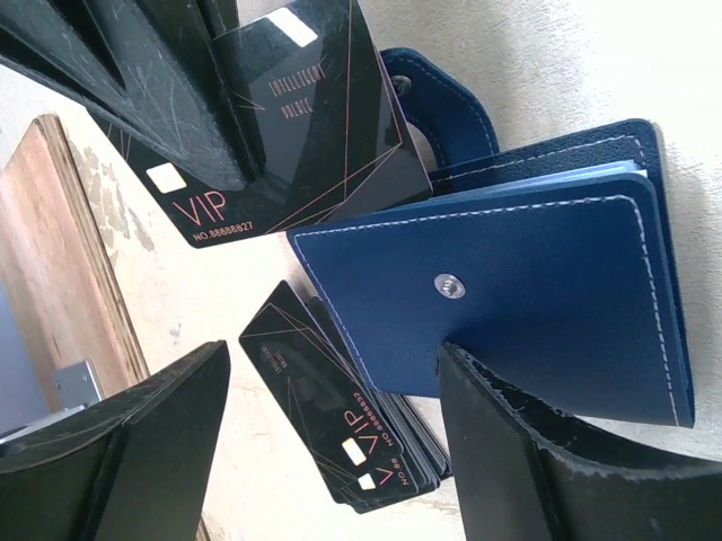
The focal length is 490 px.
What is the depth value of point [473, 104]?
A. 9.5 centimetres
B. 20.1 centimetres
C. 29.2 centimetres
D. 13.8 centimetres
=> D
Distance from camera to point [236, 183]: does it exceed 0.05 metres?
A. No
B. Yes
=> B
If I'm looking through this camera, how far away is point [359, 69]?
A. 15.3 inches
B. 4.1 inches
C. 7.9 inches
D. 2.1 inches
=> B
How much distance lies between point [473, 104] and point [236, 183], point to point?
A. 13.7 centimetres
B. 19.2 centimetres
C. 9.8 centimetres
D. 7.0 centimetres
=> D
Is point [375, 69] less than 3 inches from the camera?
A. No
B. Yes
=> A
